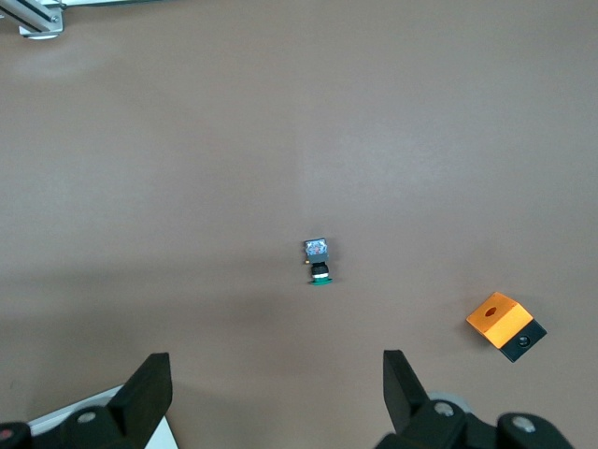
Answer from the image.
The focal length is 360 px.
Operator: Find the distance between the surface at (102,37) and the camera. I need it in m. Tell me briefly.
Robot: Along the camera's viewing axis, the surface at (102,37) is 0.642 metres out.
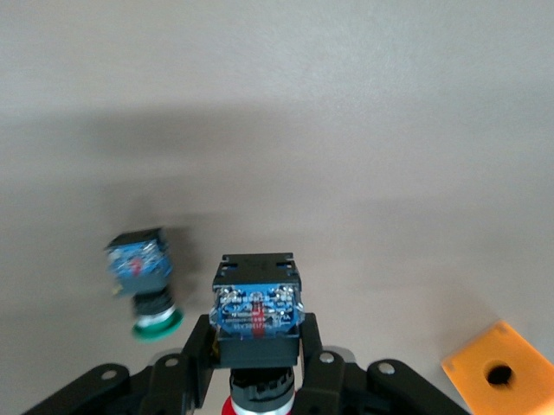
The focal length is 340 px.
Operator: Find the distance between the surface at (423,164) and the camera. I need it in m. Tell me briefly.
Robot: Along the camera's viewing axis, the surface at (423,164) is 0.252 metres out.
